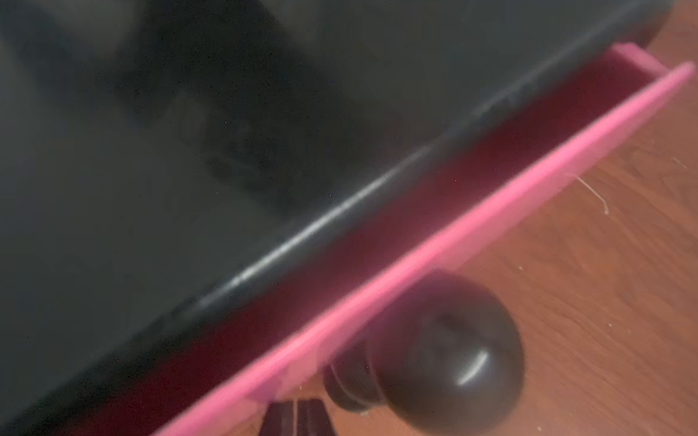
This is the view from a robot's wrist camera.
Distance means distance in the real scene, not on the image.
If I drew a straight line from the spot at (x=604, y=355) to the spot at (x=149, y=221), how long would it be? approx. 25.6 cm
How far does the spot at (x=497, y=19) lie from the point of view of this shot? approx. 8.3 cm
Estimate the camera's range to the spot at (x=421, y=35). approx. 8.0 cm
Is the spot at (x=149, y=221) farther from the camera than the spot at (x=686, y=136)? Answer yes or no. no
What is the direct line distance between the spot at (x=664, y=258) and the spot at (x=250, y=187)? approx. 28.6 cm
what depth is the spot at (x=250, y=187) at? approx. 6.7 cm
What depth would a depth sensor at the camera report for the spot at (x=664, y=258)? approx. 26.9 cm
